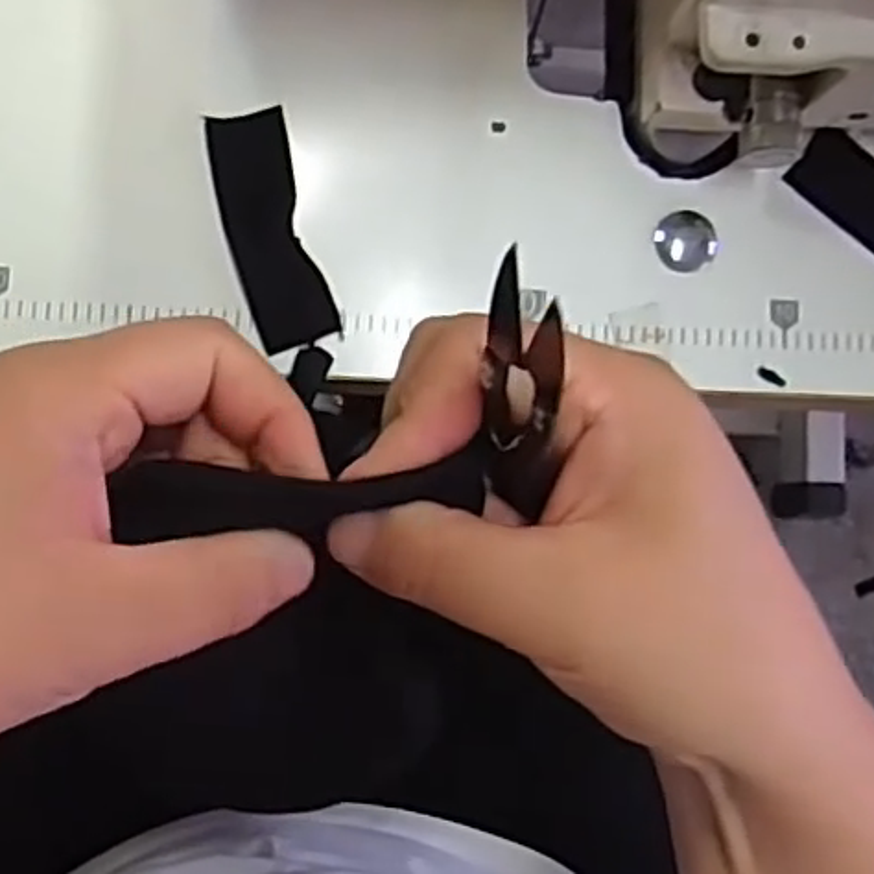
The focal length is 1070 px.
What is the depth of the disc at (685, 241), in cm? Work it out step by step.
Opposite edges: (652, 241), (718, 241)
Physical span ≈ 2.5 cm
Span in pixels = 718 - 652 = 66 px
Depth = focal length · physical span / span in pixels = 1070 · 2.5 / 66 = 40.5 cm
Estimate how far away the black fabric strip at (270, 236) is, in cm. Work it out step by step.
Opposite edges: (237, 115), (301, 346)
Physical span ≈ 8.9 cm
Span in pixels = √((301 - 237)² + (346 - 115)²) = 240 px
Depth = focal length · physical span / span in pixels = 1070 · 8.9 / 240 = 39.7 cm
